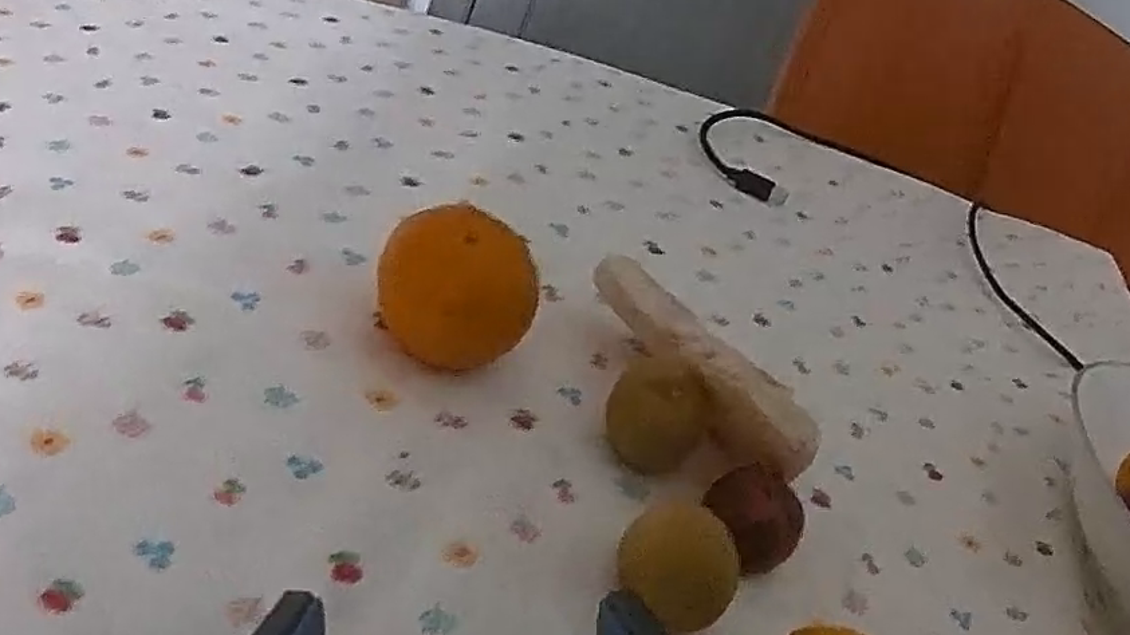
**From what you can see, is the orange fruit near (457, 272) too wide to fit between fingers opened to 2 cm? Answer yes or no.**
Yes.

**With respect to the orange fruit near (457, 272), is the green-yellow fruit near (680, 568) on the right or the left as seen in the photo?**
Right.

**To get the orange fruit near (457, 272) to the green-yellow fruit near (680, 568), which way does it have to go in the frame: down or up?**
Down.

